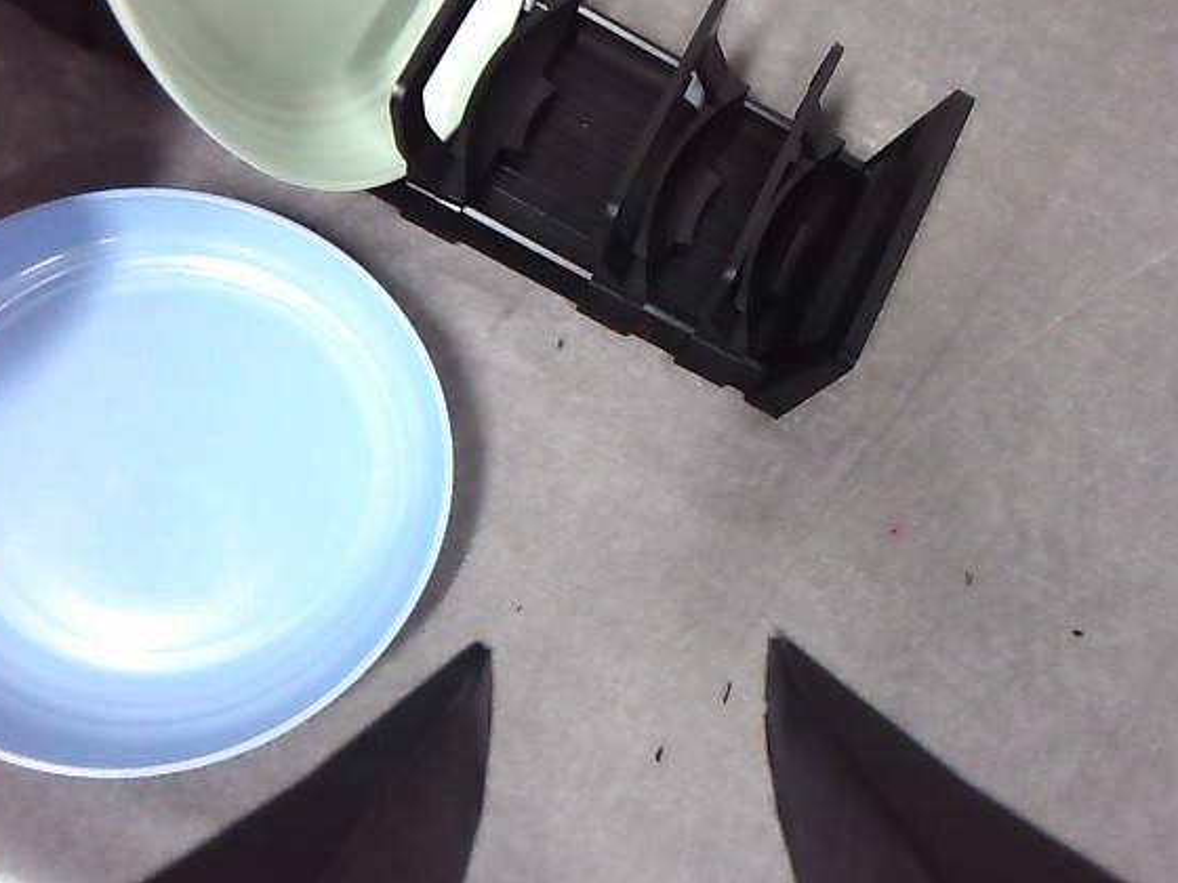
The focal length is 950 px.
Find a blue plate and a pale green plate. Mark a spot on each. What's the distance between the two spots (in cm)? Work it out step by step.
Blue plate: pixel (196, 436), depth ≈ 34.5 cm
Pale green plate: pixel (280, 43), depth ≈ 32.2 cm
Offset across the image ≈ 13.9 cm
Depth offset = 34.5 - 32.2 = 2.3 cm
Straight-line distance = √(offset across the image² + depth offset²) = √(13.9² + 2.3²) = 14.1 cm
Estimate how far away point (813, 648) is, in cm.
37.8
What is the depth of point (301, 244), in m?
0.35
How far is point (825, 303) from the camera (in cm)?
35.0
